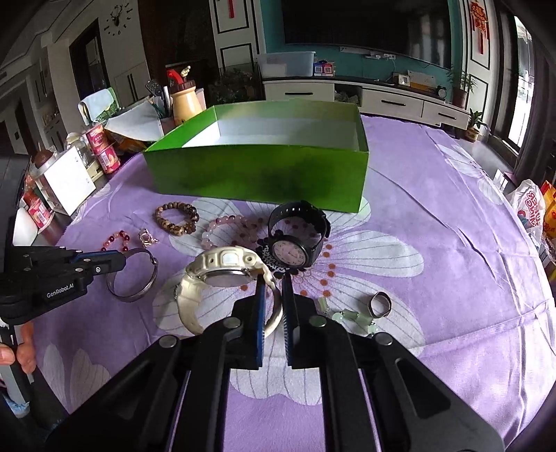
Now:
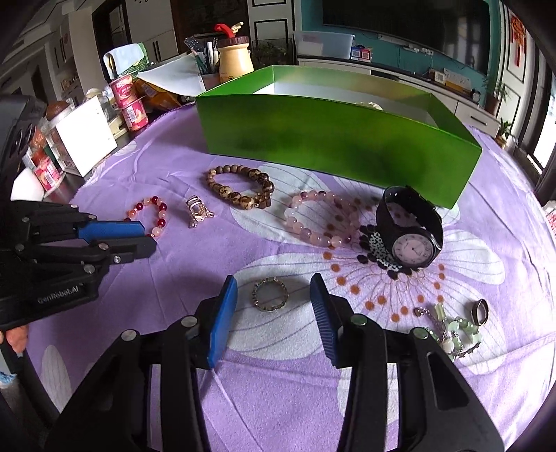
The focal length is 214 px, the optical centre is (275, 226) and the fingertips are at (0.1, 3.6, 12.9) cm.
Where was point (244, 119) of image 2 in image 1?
[180, 166]
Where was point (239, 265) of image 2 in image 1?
[169, 275]
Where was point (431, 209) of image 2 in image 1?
[321, 217]
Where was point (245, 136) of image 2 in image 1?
[182, 179]
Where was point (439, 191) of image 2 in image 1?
[342, 200]
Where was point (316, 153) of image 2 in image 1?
[237, 185]
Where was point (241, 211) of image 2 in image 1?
[175, 237]
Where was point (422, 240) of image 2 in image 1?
[292, 245]
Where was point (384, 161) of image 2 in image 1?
[293, 183]
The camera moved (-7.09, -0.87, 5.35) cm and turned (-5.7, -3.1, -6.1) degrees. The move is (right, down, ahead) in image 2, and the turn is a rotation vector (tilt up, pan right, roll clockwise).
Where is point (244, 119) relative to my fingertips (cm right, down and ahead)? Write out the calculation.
Same point in image 1: (180, 166)
Lens distortion: too large to triangulate
Depth by eye ≈ 18.2 cm
Right of the camera ≈ -2.8 cm
Down from the camera ≈ -10.0 cm
From the fingertips = (right, down, depth) - fingertips = (-2.8, -10.0, 18.2) - (0.1, 3.6, 12.9) = (-2.9, -13.6, 5.3) cm
Between the fingers? no
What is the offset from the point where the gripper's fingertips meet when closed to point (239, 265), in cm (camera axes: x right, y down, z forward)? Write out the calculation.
Same point in image 1: (169, 275)
Lens distortion: too large to triangulate
Depth by eye ≈ 14.1 cm
Right of the camera = (x - centre x) * depth / focal length = (239 - 275) * 14.1 / 214 = -2.4 cm
Down from the camera = (y - centre y) * depth / focal length = (265 - 226) * 14.1 / 214 = 2.6 cm
From the fingertips = (right, down, depth) - fingertips = (-2.4, 2.6, 14.1) - (0.1, 3.6, 12.9) = (-2.5, -1.0, 1.2) cm
Between the fingers? maybe
